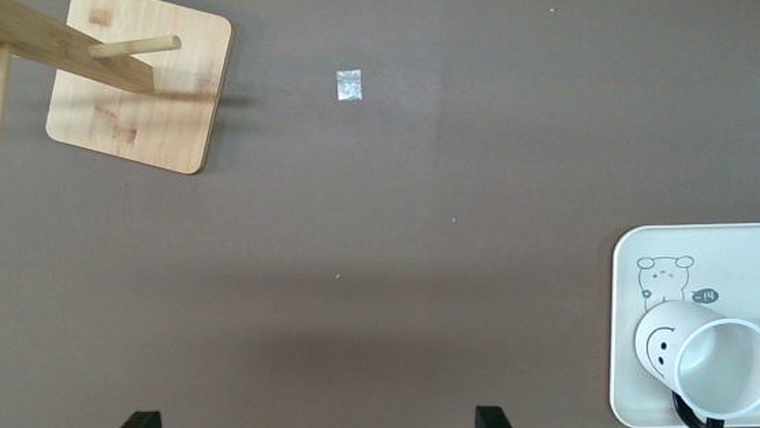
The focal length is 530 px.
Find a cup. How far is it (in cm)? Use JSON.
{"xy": [716, 361], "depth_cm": 54.3}
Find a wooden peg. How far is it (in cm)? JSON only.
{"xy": [0, 58], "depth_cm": 31.7}
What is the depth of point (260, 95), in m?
0.54
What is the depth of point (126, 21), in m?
0.53
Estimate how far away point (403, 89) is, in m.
0.54
